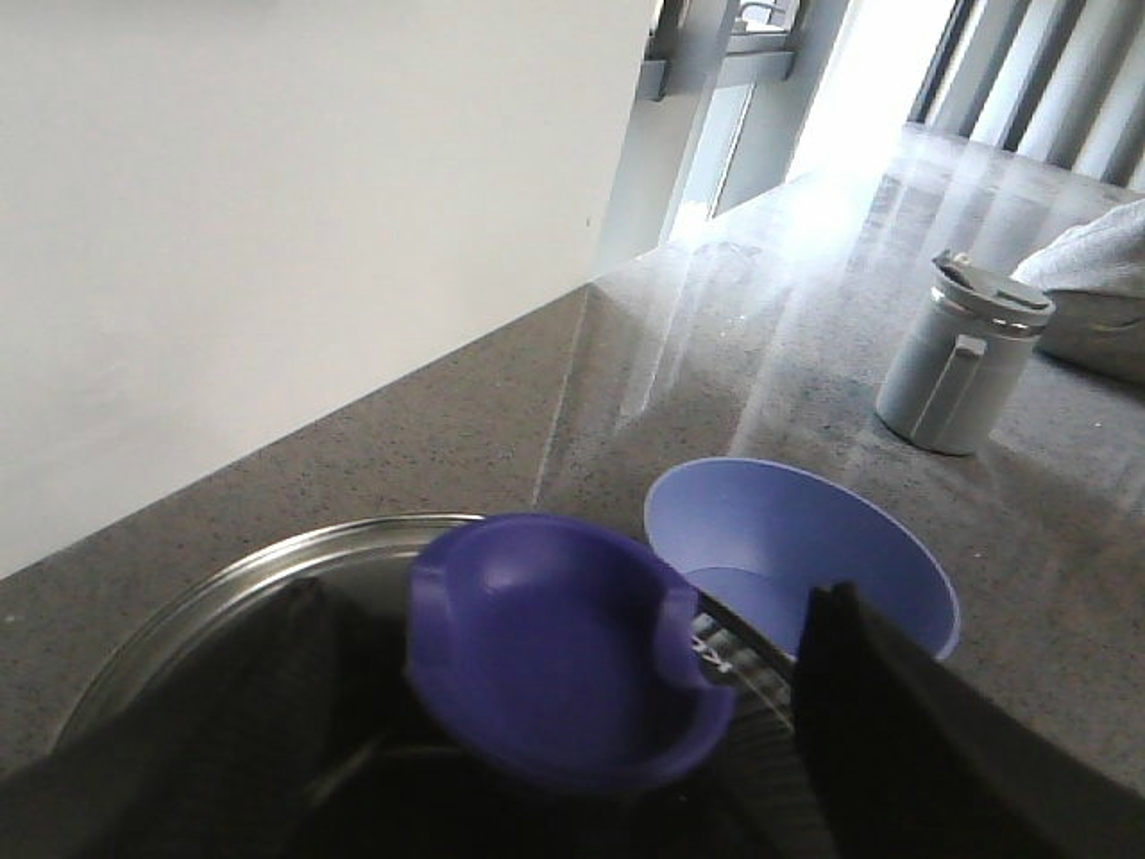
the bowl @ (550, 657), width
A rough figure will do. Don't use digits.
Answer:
five centimetres
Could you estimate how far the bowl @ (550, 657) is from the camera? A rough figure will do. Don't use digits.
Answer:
sixteen centimetres
